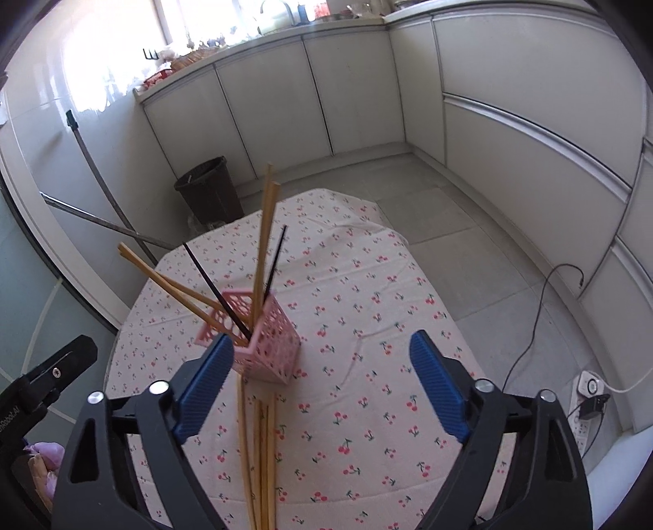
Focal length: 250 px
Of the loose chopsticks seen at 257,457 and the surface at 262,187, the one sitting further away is the surface at 262,187.
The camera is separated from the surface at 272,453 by 0.22 m.
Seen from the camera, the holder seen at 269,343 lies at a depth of 0.25 m.
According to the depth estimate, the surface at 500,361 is 0.44 m from the camera.
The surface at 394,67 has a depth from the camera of 0.87 m.
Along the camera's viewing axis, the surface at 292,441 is 0.23 m out.
